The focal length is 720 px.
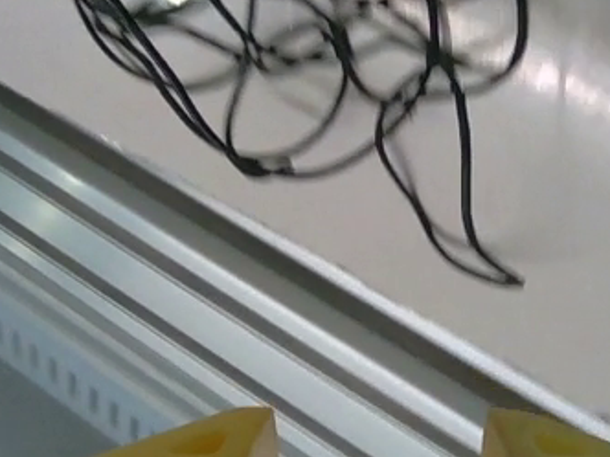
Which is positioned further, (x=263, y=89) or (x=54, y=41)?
(x=54, y=41)

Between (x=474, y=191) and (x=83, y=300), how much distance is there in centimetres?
17.2

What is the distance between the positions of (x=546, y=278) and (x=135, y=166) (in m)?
0.127

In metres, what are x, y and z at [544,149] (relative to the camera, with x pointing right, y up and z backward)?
(0.050, 0.016, -0.146)

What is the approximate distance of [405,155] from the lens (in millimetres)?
166

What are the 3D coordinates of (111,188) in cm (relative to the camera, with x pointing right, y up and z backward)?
(-6.1, 1.3, -23.6)

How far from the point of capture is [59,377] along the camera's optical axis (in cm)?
32.0

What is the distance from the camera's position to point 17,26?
220 mm

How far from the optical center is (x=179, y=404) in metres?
0.276

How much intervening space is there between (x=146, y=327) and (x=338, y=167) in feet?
0.389

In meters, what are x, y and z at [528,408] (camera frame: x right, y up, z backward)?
(0.058, -0.046, -0.185)

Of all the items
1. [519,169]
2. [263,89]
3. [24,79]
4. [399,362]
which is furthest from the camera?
[24,79]

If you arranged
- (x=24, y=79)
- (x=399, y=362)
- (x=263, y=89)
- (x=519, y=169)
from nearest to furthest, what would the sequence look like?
(x=519, y=169) → (x=263, y=89) → (x=399, y=362) → (x=24, y=79)

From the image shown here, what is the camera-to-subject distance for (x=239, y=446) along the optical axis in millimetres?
81

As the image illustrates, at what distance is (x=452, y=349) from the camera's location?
18.9 cm

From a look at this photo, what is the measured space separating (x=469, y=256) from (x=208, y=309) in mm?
99

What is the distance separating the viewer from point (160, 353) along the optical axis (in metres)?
0.267

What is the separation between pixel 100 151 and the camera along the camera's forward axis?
229mm

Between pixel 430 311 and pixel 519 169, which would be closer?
pixel 519 169

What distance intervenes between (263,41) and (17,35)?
93 millimetres

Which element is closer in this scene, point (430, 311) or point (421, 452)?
point (430, 311)

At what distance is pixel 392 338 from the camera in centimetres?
19.9

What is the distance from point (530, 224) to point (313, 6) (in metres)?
0.069
